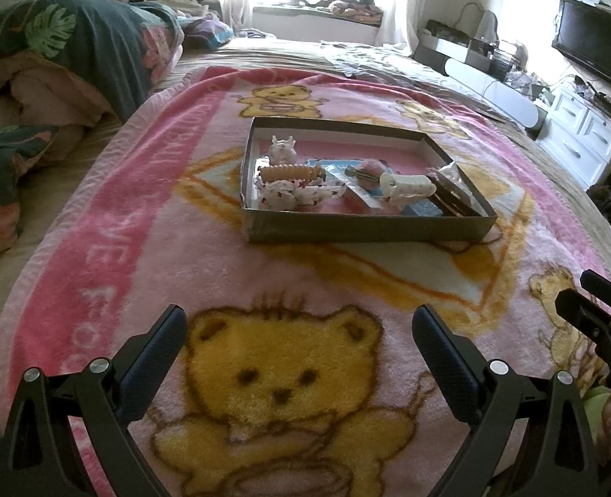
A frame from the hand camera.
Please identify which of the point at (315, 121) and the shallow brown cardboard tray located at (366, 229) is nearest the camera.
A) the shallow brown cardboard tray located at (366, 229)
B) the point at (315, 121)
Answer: A) the shallow brown cardboard tray located at (366, 229)
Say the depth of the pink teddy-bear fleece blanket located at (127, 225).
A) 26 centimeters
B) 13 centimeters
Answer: A) 26 centimeters
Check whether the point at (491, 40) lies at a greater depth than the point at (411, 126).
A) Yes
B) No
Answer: A) Yes
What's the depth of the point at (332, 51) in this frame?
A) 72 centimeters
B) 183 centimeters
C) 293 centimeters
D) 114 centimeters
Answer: D) 114 centimeters
